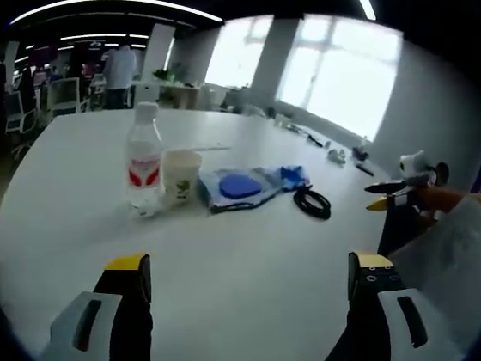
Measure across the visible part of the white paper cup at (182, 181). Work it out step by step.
Actual size: about 9.8 cm
Endpoints: (182, 149), (182, 202)
Size in pixels = 202 - 149 = 53 px
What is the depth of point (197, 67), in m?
4.24
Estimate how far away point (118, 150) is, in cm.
41.7
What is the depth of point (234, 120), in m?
1.12
